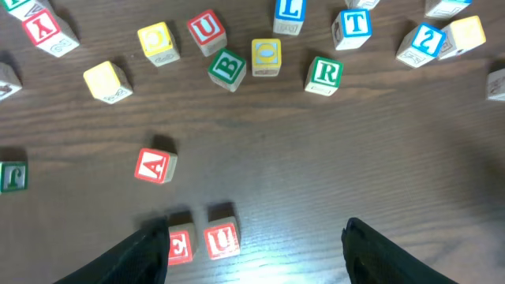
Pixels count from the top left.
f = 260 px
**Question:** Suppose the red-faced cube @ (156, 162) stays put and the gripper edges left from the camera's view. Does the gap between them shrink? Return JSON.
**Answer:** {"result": "yes"}

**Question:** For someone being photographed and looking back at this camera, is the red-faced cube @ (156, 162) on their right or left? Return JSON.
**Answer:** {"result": "right"}

